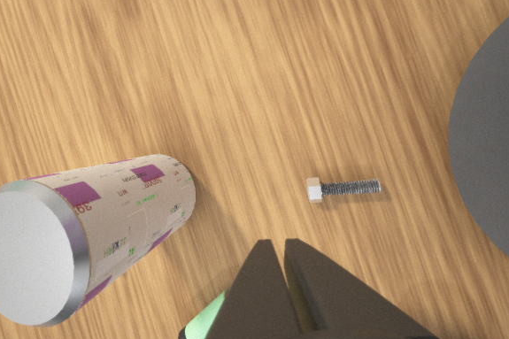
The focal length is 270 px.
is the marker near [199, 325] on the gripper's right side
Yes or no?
no
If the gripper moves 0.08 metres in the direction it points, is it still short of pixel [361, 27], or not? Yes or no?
yes
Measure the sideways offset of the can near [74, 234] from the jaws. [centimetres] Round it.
8 left
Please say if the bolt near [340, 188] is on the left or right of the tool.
right
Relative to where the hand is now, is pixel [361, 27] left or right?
right
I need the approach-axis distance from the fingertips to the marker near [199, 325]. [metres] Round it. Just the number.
0.07
